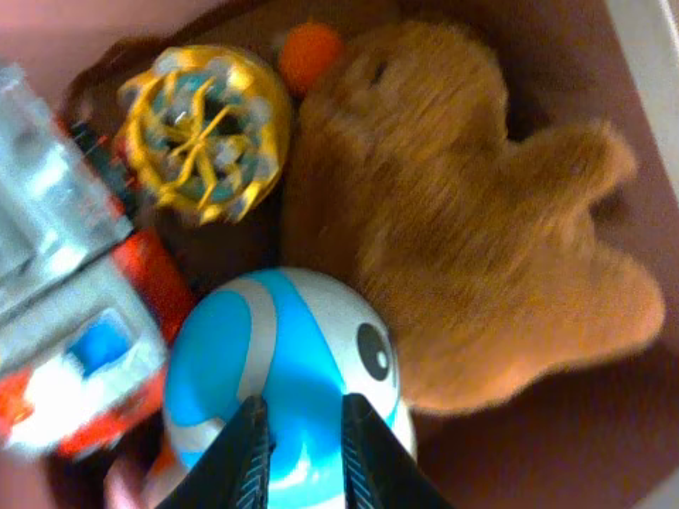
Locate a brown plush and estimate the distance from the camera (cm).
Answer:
[477,255], 11.8 cm

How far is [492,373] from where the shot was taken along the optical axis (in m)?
0.125

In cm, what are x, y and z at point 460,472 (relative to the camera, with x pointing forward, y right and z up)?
(17.7, 4.6, -8.3)

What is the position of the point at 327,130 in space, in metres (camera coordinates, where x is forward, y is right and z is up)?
(0.125, -0.004, 0.034)

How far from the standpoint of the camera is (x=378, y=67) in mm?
124

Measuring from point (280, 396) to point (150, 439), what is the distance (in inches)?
3.32

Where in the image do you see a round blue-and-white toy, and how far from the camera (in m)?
[279, 355], 0.097 m

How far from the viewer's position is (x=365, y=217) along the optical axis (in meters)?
0.123

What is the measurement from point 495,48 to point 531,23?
0.015m

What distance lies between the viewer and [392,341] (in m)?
0.125

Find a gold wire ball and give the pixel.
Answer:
[205, 130]

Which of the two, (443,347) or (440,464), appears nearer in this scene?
(443,347)

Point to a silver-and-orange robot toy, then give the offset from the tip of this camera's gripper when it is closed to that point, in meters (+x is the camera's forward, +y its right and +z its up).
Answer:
[10, 283], offset (-0.005, -0.060, 0.028)

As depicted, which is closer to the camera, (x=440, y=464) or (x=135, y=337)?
(x=135, y=337)

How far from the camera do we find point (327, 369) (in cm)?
9.8

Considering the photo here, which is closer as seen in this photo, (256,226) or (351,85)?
(351,85)

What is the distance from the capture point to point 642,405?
0.543 ft

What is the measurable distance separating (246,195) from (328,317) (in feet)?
0.181

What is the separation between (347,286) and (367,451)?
0.061 metres

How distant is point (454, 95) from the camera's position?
0.123 m

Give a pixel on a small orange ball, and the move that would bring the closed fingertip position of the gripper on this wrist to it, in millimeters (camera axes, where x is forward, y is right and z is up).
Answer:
(307, 55), offset (54, -3, 99)

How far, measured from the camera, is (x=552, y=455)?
16.4 cm
